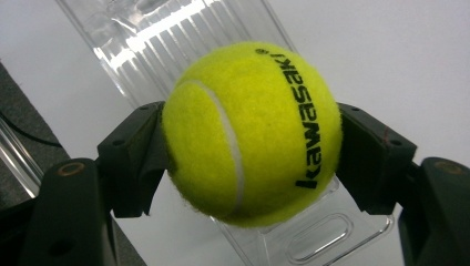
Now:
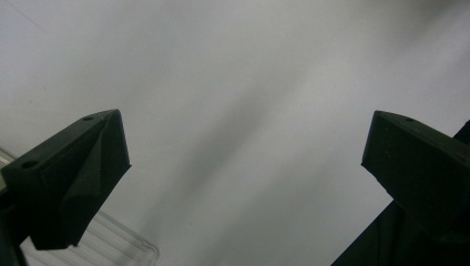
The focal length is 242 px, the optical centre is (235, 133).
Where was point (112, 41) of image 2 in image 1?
[383, 14]
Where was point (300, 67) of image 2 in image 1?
out of view
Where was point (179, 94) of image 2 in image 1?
[411, 69]
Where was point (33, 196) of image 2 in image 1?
on the gripper
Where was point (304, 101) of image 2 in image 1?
out of view
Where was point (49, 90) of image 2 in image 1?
[324, 33]
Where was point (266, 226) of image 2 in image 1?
hidden
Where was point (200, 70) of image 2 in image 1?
[433, 57]
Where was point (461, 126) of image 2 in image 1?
out of view
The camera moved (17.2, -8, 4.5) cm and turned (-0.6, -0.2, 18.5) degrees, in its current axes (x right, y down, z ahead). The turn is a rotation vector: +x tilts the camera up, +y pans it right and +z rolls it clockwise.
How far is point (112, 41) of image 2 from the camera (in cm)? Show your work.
In image 1: (383, 14)
Lens distortion: small
Without the rotation = (383, 14) rotated by (0.6, 0.2, -18.5) degrees = (339, -31)
Shift in x = 339 - 112 = 227 px
Pixels from centre = 339 - 235 = 104 px
Depth = (focal length · move right - pixels from centre · move ahead) / shift = (242 · 17.2 - 104 · 4.5) / 227 = (4162.4 - 468) / 227 = 3694.4 / 227 = 16.3 cm
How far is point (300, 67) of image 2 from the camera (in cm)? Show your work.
In image 1: out of view, so can't triangulate
Depth by eye ≈ 17.3 cm
